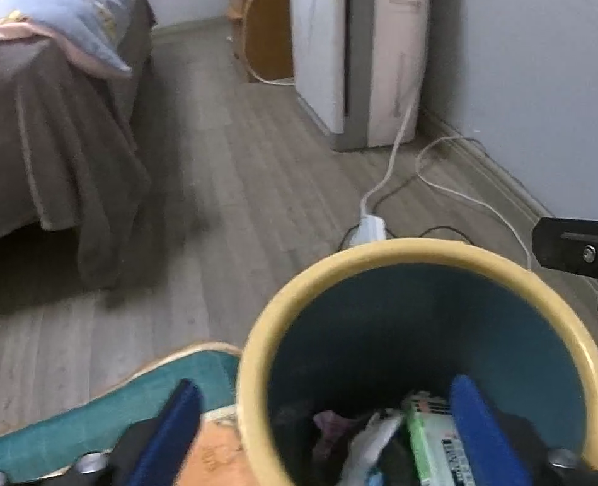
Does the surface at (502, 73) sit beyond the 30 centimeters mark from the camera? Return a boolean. True
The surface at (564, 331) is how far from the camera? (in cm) It's roughly 24.2 centimeters from the lens.
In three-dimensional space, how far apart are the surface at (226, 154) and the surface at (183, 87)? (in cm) Best guess: 68.8 centimeters.
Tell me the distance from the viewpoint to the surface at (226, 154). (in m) Looks like 0.993 meters.
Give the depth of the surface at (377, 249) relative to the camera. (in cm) The surface at (377, 249) sits about 30.8 centimeters away.
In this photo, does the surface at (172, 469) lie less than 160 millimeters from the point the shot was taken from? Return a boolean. True
